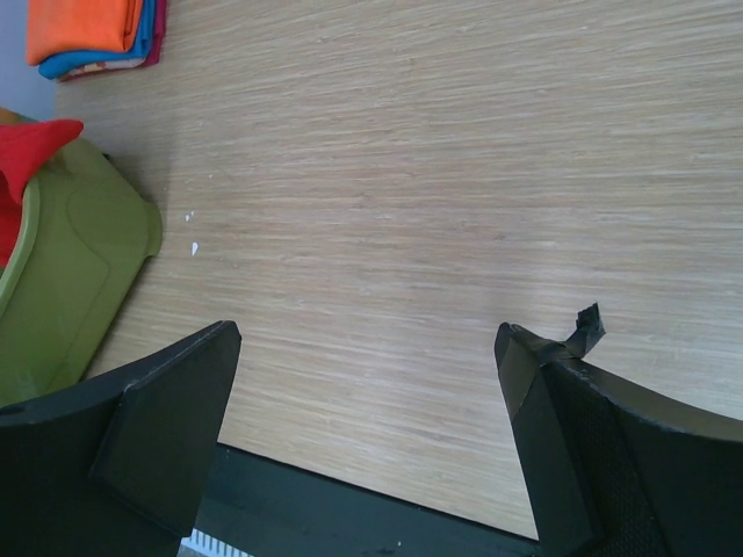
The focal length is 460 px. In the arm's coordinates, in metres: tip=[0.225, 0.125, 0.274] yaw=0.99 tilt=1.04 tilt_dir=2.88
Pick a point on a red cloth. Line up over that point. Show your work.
Red cloth: pixel (29, 145)
Spot straight below the gripper: (516, 325)
Offset right in the image ≈ -0.408 m
Offset up in the image ≈ 0.163 m
Image right, in the arm's axes = (cos(yaw), sin(yaw)) = (cos(0.99), sin(0.99)) = (0.549, 0.836)
Image up, in the arm's axes = (-sin(yaw), cos(yaw)) = (-0.836, 0.549)
Move = offset right × image right + offset up × image up = -0.408 × (0.549, 0.836) + 0.163 × (-0.836, 0.549) = (-0.360, -0.252) m
Goal = tip + move = (0.225, 0.125) + (-0.360, -0.252) = (-0.135, -0.127) m
Distance to move = √((-0.360)² + (-0.252)²) = 0.439 m
Lined up to begin with (within 0.02 m)? 0.439 ≥ 0.02, so no
